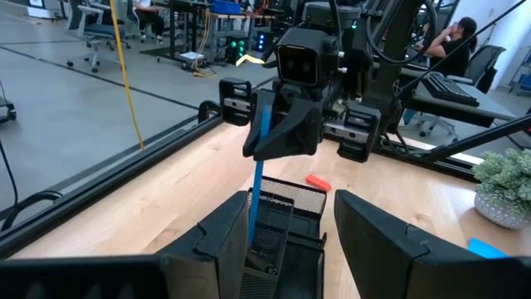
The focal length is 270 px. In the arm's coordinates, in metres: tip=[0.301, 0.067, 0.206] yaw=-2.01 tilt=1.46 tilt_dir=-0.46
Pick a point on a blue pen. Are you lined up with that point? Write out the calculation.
Blue pen: at (266, 112)
Spot straight below the gripper: below the image
Gap right in the image ≈ -0.010 m
Gap up in the image ≈ 0.152 m
Image right, in the arm's axes = (cos(yaw), sin(yaw)) = (cos(-2.01), sin(-2.01)) = (-0.425, -0.905)
Image up, in the arm's axes = (-sin(yaw), cos(yaw)) = (0.905, -0.425)
Move = gap right × image right + gap up × image up = -0.010 × (-0.425, -0.905) + 0.152 × (0.905, -0.425) = (0.142, -0.056) m
Target = tip + move = (0.301, 0.067) + (0.142, -0.056) = (0.443, 0.011) m
Distance to move = √(0.142² + (-0.056)²) = 0.153 m
Lined up (within 0.02 m)? 0.153 ≥ 0.02, so no
